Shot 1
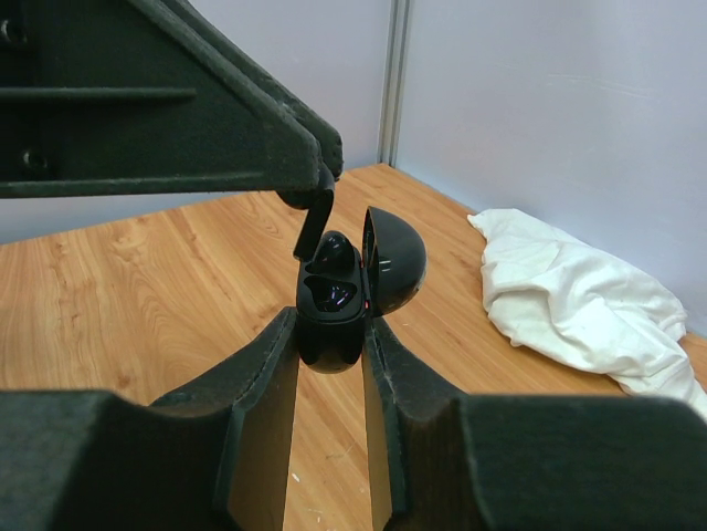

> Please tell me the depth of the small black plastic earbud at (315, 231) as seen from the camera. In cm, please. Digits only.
12.2
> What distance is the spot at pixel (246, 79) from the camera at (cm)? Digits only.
10.4
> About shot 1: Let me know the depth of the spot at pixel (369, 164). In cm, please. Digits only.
95.4
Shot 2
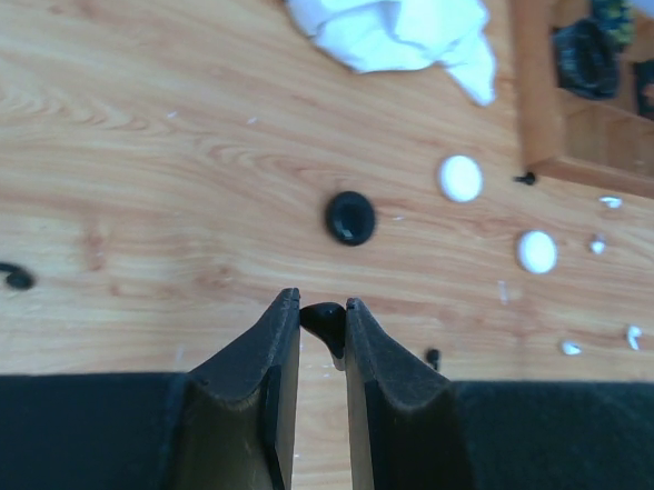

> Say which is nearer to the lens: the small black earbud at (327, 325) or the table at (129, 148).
small black earbud
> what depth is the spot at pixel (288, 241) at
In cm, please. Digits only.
36.6
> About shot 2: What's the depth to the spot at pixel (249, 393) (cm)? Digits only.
6.7
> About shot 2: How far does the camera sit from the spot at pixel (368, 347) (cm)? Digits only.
9.7
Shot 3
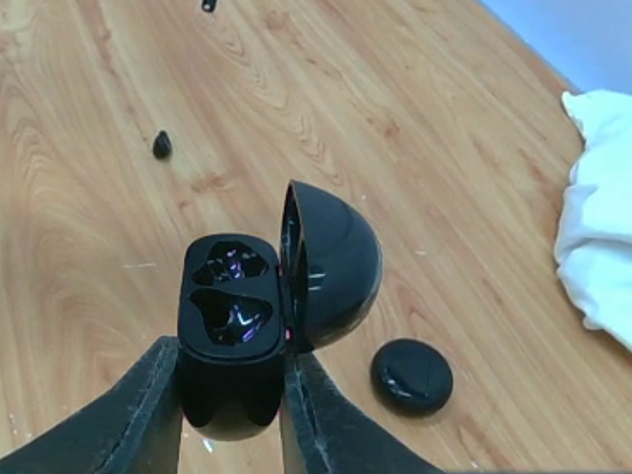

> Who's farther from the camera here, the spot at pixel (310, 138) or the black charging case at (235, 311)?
spot at pixel (310, 138)
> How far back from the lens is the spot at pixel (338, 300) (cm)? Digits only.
12.4
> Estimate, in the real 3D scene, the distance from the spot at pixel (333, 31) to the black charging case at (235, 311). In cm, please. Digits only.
60.8
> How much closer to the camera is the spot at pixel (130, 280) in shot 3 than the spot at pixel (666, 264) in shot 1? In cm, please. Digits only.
14.3
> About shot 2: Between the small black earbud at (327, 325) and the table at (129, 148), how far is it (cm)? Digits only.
24.4
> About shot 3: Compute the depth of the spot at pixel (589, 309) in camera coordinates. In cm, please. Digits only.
46.2
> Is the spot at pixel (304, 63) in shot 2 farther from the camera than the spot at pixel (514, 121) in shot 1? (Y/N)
N
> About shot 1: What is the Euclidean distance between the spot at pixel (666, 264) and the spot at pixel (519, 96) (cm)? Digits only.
31.9
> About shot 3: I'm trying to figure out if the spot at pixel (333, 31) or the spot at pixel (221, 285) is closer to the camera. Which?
spot at pixel (221, 285)
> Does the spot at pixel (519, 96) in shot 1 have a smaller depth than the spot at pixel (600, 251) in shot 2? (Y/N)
N
